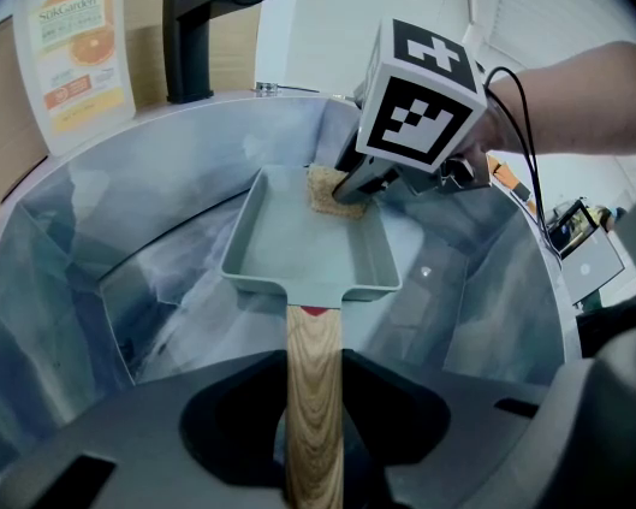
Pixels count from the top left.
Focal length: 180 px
<question>What's the extra depth of the pan near [304, 236] beyond the wooden handle near [315, 403]? Roughly is fine.</question>
<answer>14 cm</answer>
<question>Need to know how much deeper the sponge near [327, 189] is than the surface at [224, 242]. Roughly is fine.</question>
<answer>4 cm</answer>
<question>Tell me the distance from the camera to the surface at [334, 421]. Roughly is fine.</question>
<answer>7 cm</answer>
